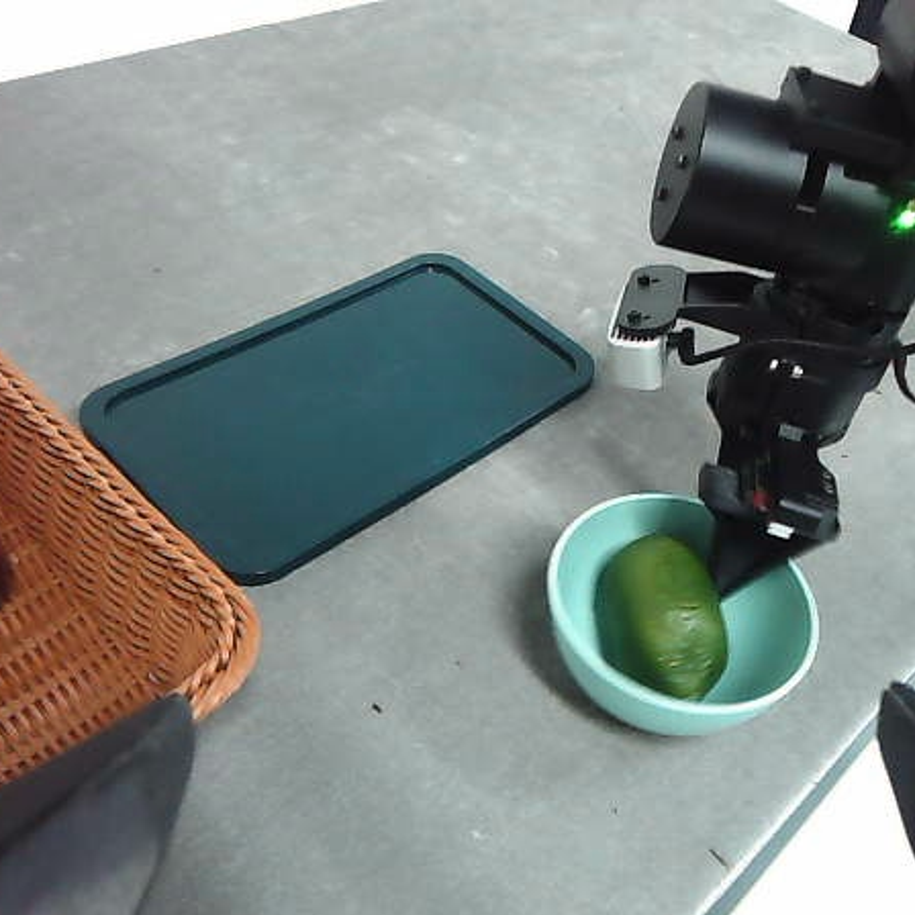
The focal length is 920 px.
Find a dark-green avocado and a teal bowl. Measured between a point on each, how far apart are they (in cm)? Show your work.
Dark-green avocado: at (662, 615), depth ~ 40.8 cm
Teal bowl: at (566, 597), depth ~ 44.1 cm
Gap across the image ~ 4.2 cm
Depth gap = 44.1 - 40.8 = 3.3 cm
Straight-line distance = sqrt(gap across the image**2 + depth gap**2) = sqrt(4.2**2 + 3.3**2) = 5.3 cm
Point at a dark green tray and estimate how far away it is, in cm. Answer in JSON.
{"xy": [344, 399], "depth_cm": 54.3}
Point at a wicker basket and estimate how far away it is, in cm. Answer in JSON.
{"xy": [99, 615], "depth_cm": 41.4}
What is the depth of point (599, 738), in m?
0.421
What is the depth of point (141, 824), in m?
0.109
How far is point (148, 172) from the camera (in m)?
0.679
